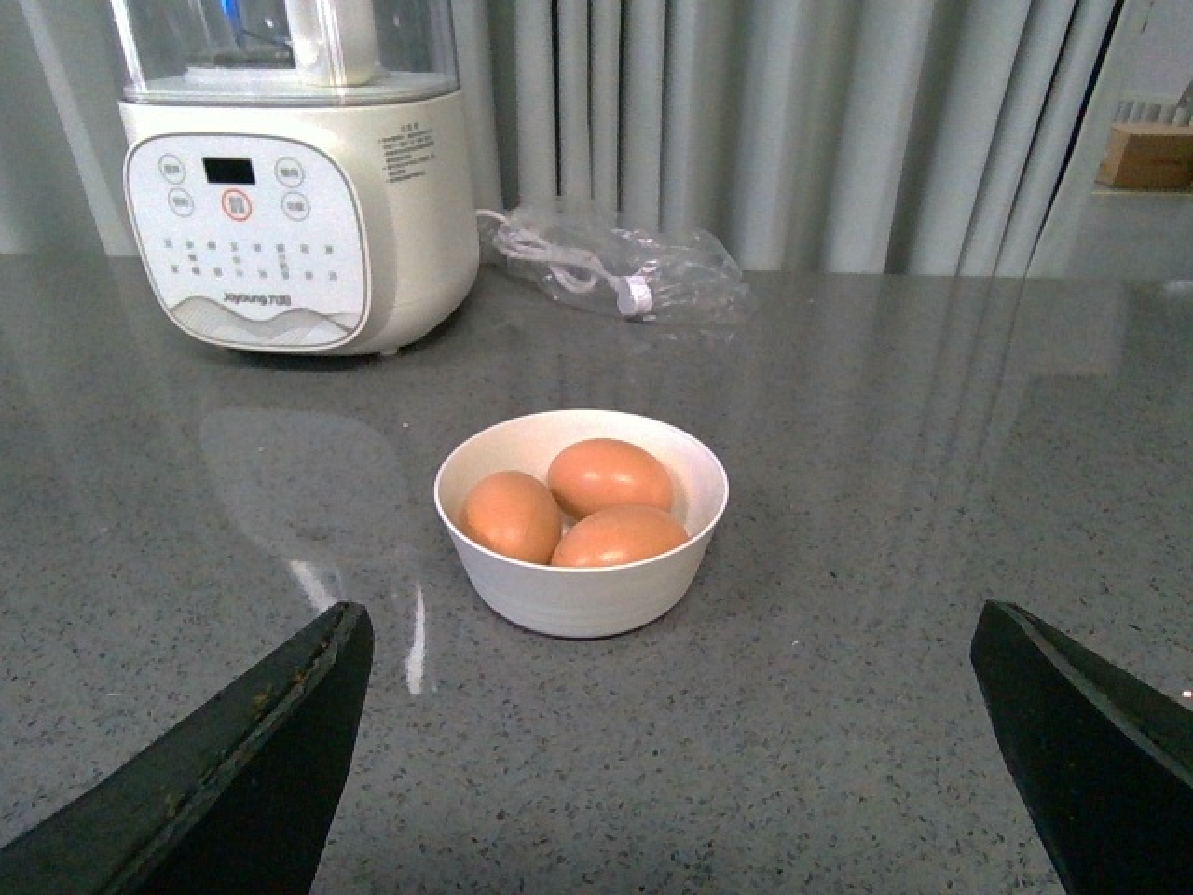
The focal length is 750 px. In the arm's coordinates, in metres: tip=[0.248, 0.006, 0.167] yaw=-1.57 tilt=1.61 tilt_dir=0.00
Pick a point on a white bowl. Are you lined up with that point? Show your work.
White bowl: pixel (541, 597)
Going straight down, the gripper lands: below the picture
Gap right in the picture: about -0.031 m
Gap up in the picture: about 0.133 m
Picture right, in the arm's axes = (cos(yaw), sin(yaw)) = (cos(-1.57), sin(-1.57)) = (0.001, -1.000)
Picture up, in the arm's axes = (-sin(yaw), cos(yaw)) = (1.000, 0.001)
Move = gap right * picture right + gap up * picture up = -0.031 * (0.001, -1.000) + 0.133 * (1.000, 0.001) = (0.133, 0.031) m
Target = tip + move = (0.248, 0.006) + (0.133, 0.031) = (0.381, 0.037) m
Distance to move = sqrt(0.133^2 + 0.031^2) = 0.137 m
Lined up (within 0.02 m)? 0.137 >= 0.02, so no
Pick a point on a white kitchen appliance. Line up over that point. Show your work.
White kitchen appliance: pixel (301, 187)
Going straight down, the gripper lands: below the picture
Gap right in the picture: about -0.181 m
Gap up in the picture: about 0.367 m
Picture right, in the arm's axes = (cos(yaw), sin(yaw)) = (cos(-1.57), sin(-1.57)) = (0.001, -1.000)
Picture up, in the arm's axes = (-sin(yaw), cos(yaw)) = (1.000, 0.001)
Move = gap right * picture right + gap up * picture up = -0.181 * (0.001, -1.000) + 0.367 * (1.000, 0.001) = (0.367, 0.181) m
Target = tip + move = (0.248, 0.006) + (0.367, 0.181) = (0.615, 0.187) m
Distance to move = sqrt(0.367^2 + 0.181^2) = 0.409 m
Lined up before moving (within 0.02 m)? 0.409 >= 0.02, so no
